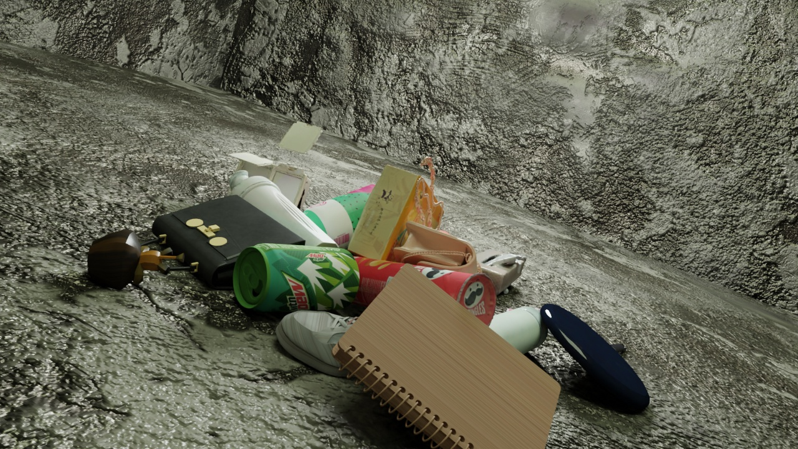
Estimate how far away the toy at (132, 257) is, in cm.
64.4
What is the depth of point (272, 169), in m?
1.022
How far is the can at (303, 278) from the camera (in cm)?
72.2
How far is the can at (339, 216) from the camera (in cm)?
99.3
